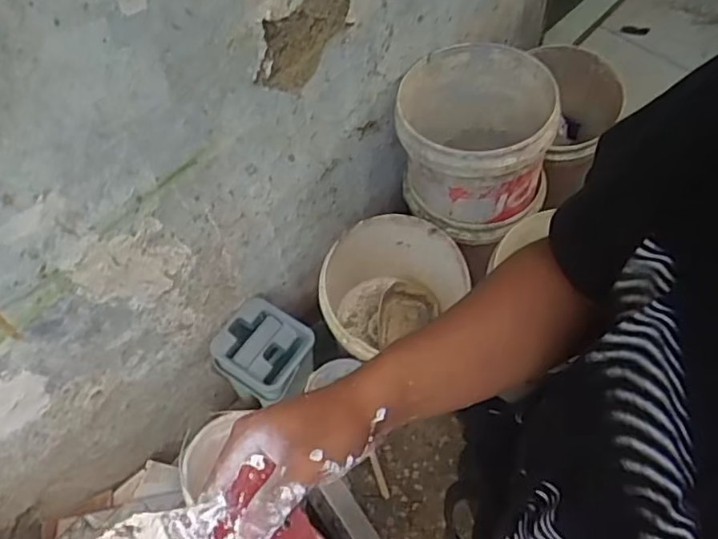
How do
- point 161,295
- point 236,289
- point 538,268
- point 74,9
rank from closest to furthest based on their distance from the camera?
point 538,268 < point 74,9 < point 161,295 < point 236,289

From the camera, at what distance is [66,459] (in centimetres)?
115.9

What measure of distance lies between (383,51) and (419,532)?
3.513ft

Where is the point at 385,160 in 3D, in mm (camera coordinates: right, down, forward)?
(65, -264, 1445)

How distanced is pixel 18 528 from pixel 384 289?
997 mm

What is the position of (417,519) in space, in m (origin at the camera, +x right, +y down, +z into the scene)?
(0.139, 0.590, 1.416)

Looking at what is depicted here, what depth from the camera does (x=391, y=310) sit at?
1.65 metres

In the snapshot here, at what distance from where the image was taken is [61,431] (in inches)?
42.60

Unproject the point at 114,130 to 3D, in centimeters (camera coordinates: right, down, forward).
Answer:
(-32.0, -18.2, 78.4)

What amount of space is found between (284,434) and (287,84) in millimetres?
764

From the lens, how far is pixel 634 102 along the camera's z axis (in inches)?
80.85

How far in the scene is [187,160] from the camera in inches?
36.40

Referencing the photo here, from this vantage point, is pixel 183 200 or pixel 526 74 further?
pixel 526 74

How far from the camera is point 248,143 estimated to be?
1.02 meters

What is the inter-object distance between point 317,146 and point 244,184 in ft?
0.59

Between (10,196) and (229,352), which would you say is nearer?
(10,196)

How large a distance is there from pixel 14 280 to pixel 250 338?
54.1cm

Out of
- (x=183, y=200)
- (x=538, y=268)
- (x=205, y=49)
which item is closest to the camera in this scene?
(x=538, y=268)

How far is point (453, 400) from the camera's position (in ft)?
1.43

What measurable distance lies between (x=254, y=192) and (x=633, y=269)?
865 mm

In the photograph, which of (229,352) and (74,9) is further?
(229,352)

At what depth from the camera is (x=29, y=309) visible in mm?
852

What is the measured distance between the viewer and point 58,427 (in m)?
1.07
